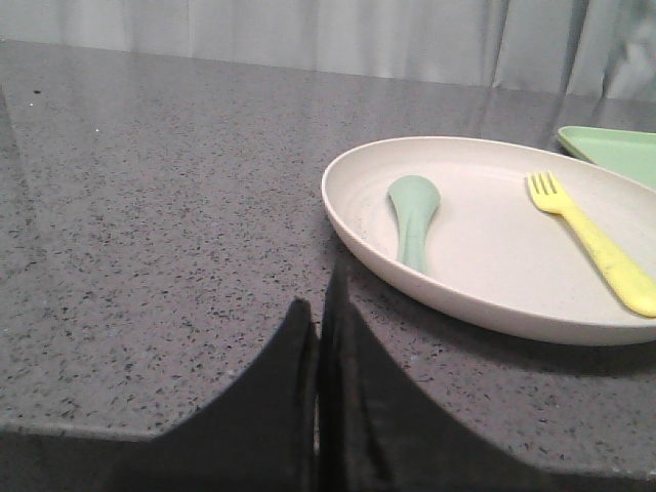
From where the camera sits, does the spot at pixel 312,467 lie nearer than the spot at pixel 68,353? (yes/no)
yes
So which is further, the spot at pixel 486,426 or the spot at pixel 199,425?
the spot at pixel 486,426
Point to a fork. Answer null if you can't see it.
601,247
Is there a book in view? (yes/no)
no
